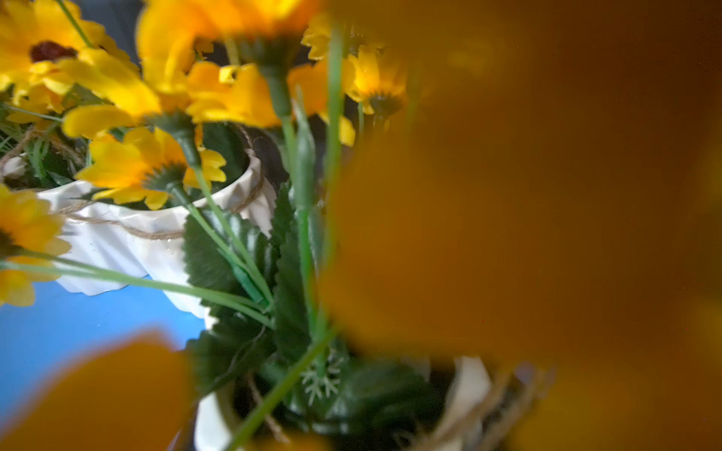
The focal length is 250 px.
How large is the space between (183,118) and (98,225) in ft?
0.547

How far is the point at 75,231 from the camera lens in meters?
0.189

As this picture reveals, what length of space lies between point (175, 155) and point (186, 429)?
0.088 m

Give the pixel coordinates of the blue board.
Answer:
(47, 324)

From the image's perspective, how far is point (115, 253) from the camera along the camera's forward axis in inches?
7.83

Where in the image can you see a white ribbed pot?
[128,237]

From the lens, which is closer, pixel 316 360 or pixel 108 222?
pixel 316 360

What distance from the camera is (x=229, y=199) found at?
13.8 centimetres

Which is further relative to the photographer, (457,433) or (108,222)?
(108,222)

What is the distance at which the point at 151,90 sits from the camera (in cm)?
8.0

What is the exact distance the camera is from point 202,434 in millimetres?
61

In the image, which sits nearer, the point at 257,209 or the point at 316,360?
the point at 316,360

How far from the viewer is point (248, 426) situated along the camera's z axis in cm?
6.2

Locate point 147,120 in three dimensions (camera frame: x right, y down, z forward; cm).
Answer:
(-6.8, -3.2, 8.5)

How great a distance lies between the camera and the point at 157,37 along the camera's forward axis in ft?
0.233

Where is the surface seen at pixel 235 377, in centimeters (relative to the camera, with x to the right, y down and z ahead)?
(-3.2, 4.1, 7.1)

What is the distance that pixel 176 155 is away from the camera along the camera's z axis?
0.103m
